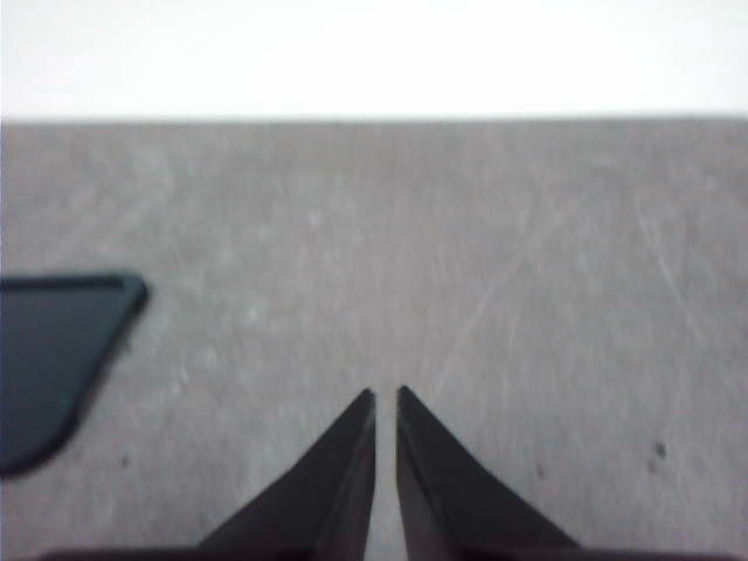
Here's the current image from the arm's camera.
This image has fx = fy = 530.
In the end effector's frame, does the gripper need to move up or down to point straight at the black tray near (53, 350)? down
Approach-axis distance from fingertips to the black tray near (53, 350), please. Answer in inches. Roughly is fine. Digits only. 7
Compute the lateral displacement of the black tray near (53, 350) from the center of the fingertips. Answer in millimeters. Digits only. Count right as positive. -195
